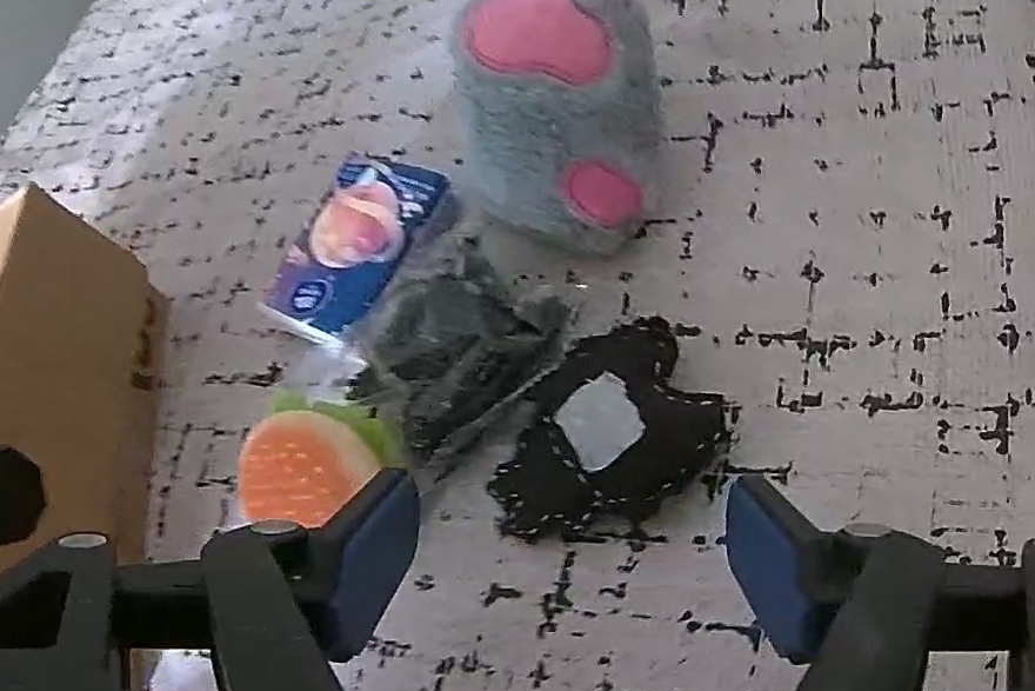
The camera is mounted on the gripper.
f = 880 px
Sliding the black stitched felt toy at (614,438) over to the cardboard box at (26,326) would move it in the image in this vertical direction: up.
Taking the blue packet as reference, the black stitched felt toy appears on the right side in the photo.
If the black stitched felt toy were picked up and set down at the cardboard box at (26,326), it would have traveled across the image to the left.
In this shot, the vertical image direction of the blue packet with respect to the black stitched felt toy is up.
